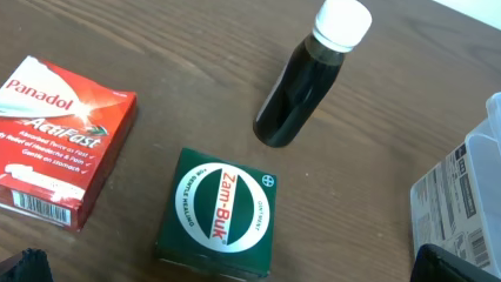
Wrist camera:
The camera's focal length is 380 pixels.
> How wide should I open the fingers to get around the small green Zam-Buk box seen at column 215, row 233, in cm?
Close to 6.0 centimeters.
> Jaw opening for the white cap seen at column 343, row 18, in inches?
Around 1.2 inches across.
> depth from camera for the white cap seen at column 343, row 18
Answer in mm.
Around 218 millimeters.
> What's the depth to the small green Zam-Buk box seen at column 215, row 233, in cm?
The small green Zam-Buk box seen at column 215, row 233 sits about 20.5 centimeters away.
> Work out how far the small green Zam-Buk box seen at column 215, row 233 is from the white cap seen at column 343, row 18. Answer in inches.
That's roughly 5.5 inches.
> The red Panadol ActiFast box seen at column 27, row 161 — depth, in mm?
Looks like 194 millimeters.
